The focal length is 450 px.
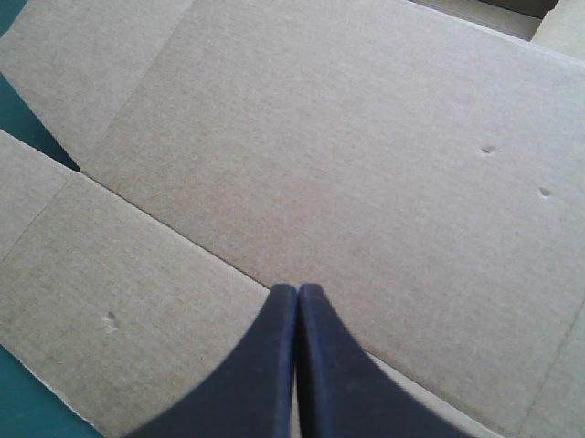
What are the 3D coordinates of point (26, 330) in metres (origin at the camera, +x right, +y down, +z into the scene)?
(-0.145, 0.073, 0.250)

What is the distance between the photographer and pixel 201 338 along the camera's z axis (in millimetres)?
240

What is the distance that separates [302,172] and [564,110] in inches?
5.69

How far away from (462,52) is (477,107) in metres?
0.035

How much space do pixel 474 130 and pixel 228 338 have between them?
6.91 inches

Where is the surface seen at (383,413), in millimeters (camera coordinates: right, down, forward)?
(13, 31, 65)

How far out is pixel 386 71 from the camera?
0.269m

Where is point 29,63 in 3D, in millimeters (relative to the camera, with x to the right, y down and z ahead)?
(-181, -93, 316)

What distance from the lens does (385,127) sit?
26.2 centimetres

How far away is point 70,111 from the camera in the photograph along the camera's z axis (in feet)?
0.986

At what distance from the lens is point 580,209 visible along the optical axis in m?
0.231

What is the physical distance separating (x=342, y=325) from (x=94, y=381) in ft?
0.628

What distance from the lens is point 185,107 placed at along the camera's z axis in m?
0.288

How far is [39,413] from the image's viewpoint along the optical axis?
0.229 metres

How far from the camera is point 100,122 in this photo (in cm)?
29.4

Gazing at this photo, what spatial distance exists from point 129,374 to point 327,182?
0.483 feet

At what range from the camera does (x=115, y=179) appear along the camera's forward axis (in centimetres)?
28.0

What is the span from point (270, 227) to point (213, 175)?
4.8 centimetres
